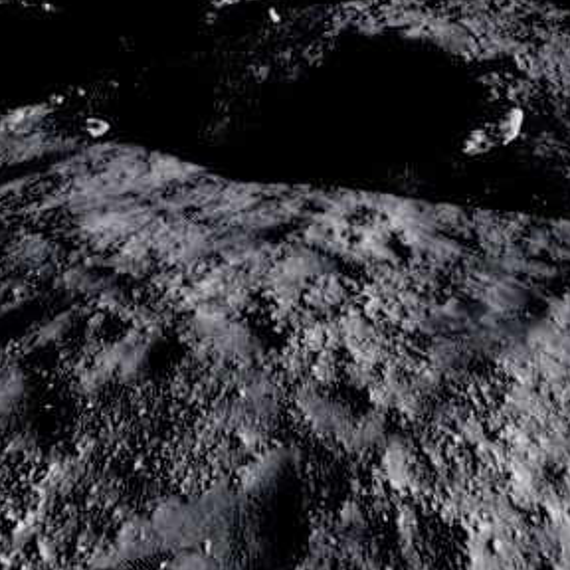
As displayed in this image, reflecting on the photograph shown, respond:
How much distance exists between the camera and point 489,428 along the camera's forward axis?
211 inches

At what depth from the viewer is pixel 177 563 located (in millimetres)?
4546

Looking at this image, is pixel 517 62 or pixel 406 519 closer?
pixel 406 519

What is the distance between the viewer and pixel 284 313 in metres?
7.23

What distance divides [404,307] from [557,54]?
51.5 feet

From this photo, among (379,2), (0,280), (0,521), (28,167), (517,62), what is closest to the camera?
(0,521)

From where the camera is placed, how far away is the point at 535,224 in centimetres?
971

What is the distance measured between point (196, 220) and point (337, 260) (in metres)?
3.01

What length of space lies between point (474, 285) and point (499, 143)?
269 inches

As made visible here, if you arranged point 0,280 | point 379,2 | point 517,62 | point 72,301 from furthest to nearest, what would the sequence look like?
point 379,2 → point 517,62 → point 0,280 → point 72,301

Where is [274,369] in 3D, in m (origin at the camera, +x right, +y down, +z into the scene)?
(-0.07, 0.79, 6.23)

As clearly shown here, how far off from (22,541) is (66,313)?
3.02 meters

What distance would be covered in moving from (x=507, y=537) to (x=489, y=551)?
18 centimetres

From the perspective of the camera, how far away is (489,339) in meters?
6.59

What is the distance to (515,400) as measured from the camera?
18.6 ft

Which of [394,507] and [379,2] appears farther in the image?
[379,2]

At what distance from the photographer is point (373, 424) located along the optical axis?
17.9ft

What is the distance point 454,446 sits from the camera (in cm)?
518

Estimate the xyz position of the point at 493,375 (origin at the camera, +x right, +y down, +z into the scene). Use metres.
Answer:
(2.02, 0.85, 5.97)

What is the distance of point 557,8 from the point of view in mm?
24561

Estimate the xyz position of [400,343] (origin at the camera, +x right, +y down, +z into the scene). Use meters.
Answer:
(1.25, 0.60, 6.67)

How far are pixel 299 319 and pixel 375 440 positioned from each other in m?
2.10

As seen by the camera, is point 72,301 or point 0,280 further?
point 0,280
